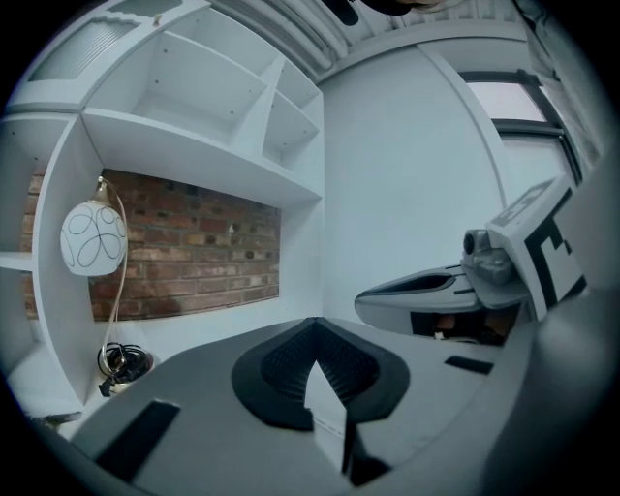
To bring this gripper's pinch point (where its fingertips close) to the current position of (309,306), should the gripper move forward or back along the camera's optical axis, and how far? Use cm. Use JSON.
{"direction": "forward", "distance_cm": 44.6}

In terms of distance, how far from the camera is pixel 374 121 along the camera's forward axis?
0.728 meters

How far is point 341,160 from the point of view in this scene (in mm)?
865

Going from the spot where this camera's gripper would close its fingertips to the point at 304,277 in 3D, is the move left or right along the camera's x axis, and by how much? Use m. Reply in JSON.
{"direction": "left", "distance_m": 0.037}

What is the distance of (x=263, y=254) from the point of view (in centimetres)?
67.5

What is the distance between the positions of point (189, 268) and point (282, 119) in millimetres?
670

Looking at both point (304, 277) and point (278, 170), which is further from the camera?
point (304, 277)

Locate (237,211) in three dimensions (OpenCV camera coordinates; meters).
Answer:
(-0.315, -0.141, 0.576)

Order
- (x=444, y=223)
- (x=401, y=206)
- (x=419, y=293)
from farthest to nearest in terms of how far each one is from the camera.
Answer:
(x=401, y=206)
(x=444, y=223)
(x=419, y=293)

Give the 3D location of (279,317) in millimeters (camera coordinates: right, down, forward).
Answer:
(-148, 333, 621)

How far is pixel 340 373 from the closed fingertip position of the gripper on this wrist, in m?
0.048

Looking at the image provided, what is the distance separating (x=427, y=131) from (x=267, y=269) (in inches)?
44.43

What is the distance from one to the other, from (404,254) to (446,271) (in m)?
0.615

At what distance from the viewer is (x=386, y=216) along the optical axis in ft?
2.280

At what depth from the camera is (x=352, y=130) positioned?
823mm

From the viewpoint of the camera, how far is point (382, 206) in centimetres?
70.9

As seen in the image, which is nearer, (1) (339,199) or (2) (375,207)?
(2) (375,207)

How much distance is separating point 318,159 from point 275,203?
10.22 inches

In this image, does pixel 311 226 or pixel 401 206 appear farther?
pixel 401 206

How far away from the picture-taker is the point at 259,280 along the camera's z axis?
0.653 meters

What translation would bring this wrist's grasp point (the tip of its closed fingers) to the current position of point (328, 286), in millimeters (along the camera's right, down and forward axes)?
(96, 202, 766)

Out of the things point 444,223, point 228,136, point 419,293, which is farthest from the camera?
point 444,223

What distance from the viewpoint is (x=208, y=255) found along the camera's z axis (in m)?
0.482

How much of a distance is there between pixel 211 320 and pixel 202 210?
1.287ft

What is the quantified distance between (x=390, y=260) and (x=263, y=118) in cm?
76.6

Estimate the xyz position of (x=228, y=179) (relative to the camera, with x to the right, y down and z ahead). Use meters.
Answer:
(-0.251, -0.195, 0.383)

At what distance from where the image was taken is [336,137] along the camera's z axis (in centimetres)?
89.3
